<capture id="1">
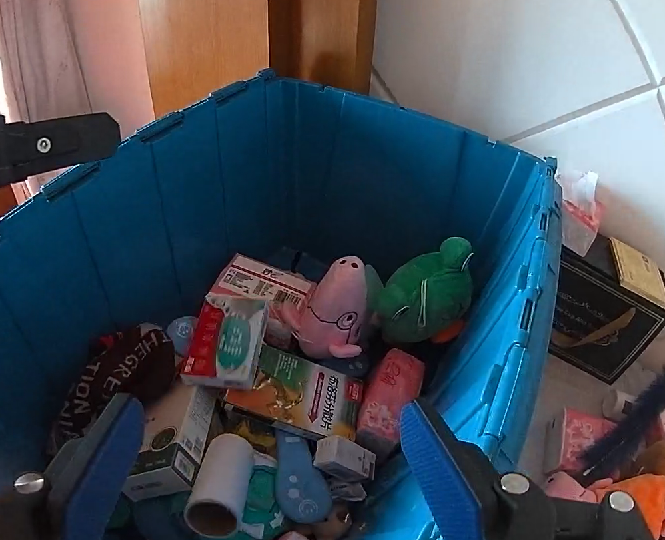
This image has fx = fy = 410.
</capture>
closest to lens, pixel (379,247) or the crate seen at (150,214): The crate seen at (150,214).
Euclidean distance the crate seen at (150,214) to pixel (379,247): 0.34 meters.
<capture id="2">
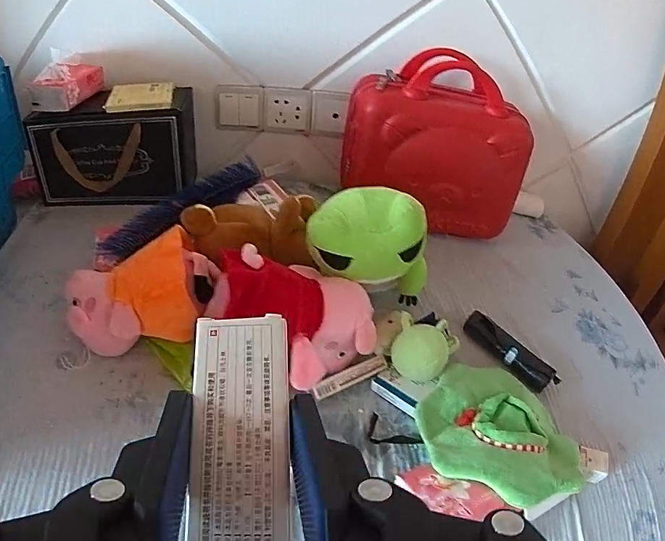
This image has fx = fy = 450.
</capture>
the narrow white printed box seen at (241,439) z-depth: 0.11 meters.
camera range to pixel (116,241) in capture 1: 0.37 meters.
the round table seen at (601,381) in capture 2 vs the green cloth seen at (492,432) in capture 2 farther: The round table.
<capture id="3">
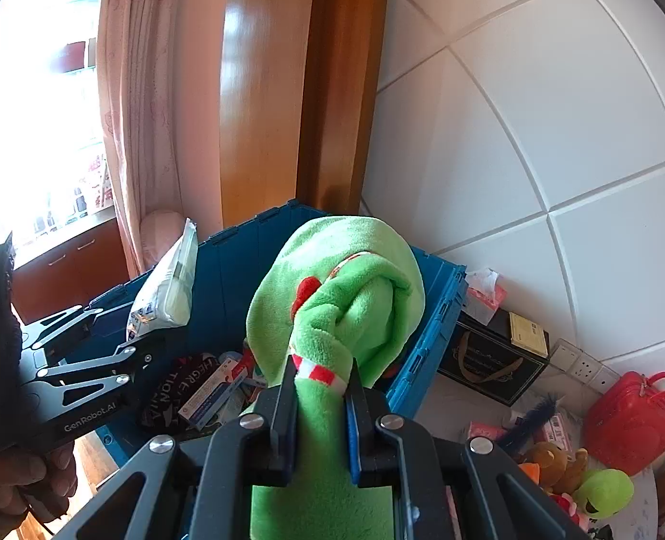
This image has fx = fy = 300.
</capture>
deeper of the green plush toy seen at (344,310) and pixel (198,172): Pixel (198,172).
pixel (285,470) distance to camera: 0.06 meters.
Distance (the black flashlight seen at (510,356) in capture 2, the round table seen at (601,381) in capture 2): 0.18 meters.
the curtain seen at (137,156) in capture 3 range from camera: 0.87 meters.
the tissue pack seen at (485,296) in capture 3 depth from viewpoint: 0.54 meters.
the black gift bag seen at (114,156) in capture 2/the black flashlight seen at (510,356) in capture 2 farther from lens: The black gift bag.
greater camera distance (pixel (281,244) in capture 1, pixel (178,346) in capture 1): Pixel (281,244) in capture 1.
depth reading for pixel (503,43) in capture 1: 0.49 meters.
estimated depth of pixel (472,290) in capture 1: 0.47 meters.
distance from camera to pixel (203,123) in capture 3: 0.88 meters.
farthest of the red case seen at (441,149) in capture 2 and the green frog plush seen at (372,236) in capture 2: The red case.
